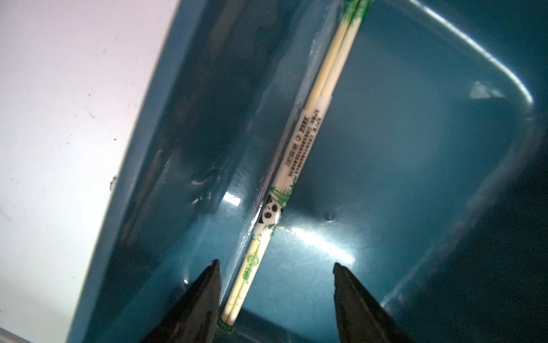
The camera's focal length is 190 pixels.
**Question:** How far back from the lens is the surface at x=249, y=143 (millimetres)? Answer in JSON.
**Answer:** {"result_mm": 111}

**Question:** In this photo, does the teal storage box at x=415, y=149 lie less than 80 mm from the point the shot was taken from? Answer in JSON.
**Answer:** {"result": false}

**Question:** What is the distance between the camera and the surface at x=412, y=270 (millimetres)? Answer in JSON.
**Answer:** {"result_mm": 123}

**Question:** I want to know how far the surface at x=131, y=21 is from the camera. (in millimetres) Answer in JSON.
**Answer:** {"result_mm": 101}

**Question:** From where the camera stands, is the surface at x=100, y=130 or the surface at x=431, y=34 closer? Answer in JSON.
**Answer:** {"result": "surface at x=431, y=34"}

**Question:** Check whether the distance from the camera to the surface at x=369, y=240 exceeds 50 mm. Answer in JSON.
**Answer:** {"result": true}

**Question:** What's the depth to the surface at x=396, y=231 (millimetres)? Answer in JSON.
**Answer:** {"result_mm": 117}

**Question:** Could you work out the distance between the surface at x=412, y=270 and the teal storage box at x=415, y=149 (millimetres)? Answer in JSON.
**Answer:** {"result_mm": 74}

